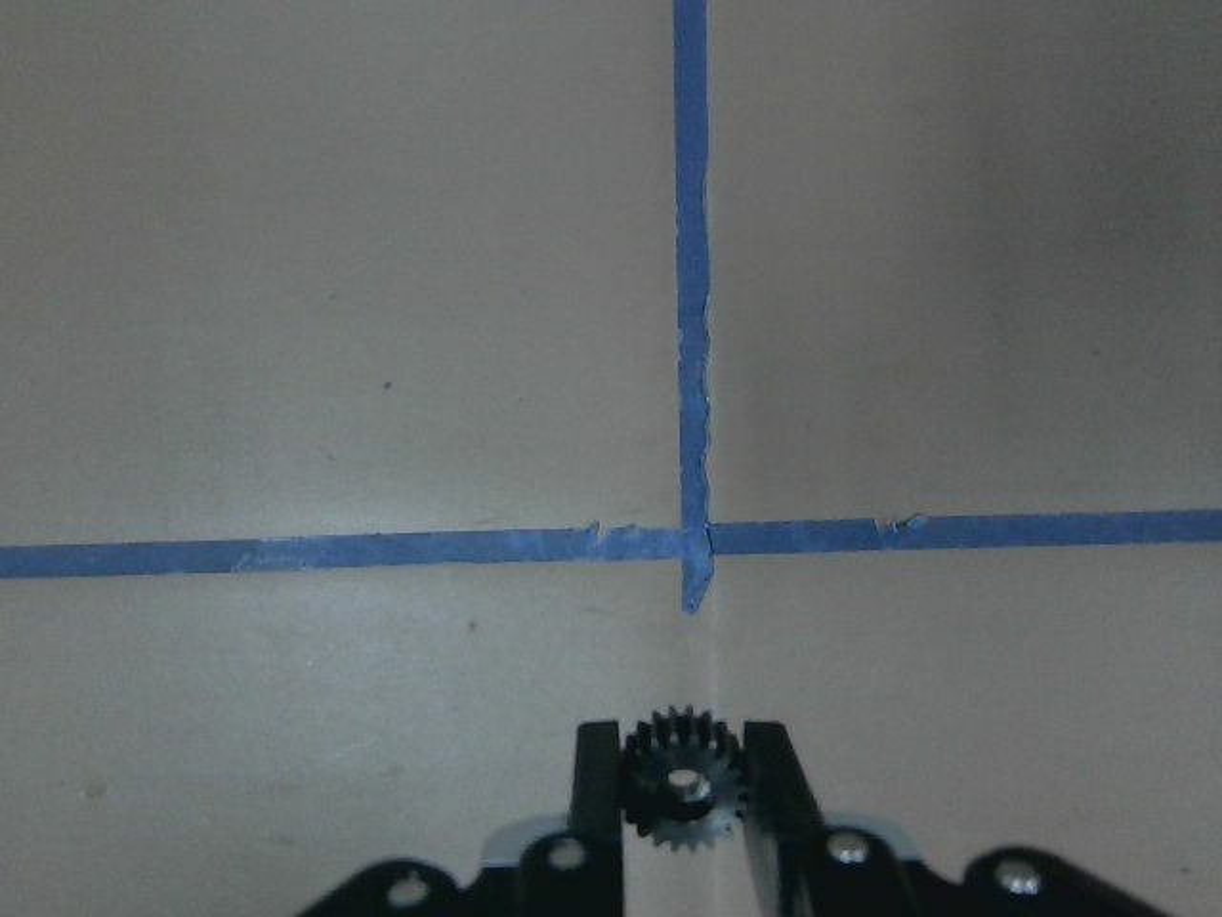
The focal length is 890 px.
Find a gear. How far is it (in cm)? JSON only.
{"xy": [684, 793], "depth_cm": 14.8}
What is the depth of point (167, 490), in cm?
27.4
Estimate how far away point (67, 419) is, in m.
0.273
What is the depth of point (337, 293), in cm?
27.0
